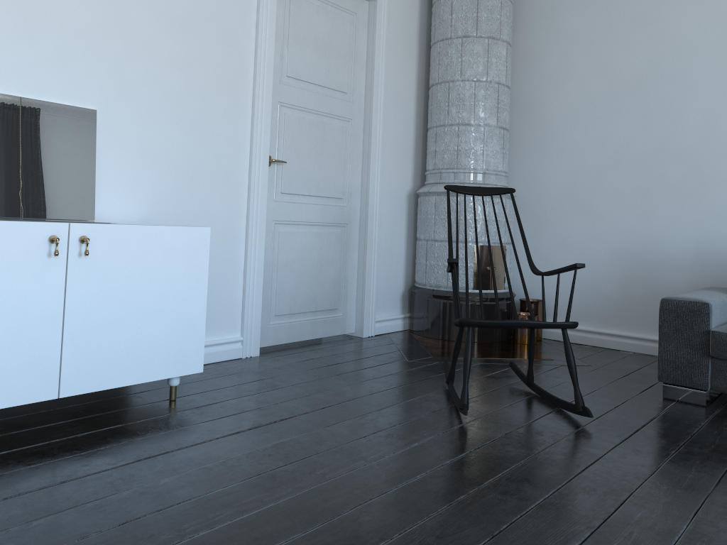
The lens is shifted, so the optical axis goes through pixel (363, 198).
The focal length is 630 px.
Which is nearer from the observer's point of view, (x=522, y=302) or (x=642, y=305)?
(x=642, y=305)

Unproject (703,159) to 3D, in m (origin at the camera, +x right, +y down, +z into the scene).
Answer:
(2.15, -0.24, 3.96)

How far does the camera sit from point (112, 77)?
9.55 ft

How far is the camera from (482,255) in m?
4.32

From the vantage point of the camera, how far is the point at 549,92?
15.3ft

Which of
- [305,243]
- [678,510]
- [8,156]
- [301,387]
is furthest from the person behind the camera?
[305,243]

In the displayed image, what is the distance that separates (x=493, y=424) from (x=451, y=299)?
6.01ft

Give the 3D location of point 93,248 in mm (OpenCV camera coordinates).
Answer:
(-980, 184, 2268)

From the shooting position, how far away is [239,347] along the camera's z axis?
136 inches

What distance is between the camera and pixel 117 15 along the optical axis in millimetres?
2928

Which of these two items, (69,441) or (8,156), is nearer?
(69,441)

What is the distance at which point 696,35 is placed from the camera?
4.03 metres

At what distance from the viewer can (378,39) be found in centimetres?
438

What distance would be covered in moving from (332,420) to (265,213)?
1.45 meters

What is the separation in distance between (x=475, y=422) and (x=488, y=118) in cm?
246

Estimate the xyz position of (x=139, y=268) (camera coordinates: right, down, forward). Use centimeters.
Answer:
(-86, 27, 241)

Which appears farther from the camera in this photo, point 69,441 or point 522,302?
point 522,302

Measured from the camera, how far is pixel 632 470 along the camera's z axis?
2044 mm

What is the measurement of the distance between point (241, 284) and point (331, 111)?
4.35 feet

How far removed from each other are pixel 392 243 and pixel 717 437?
2.50m

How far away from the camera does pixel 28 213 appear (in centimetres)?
258

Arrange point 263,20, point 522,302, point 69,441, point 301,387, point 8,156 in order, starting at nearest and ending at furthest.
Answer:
1. point 69,441
2. point 8,156
3. point 301,387
4. point 263,20
5. point 522,302

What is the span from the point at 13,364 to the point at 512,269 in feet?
11.6
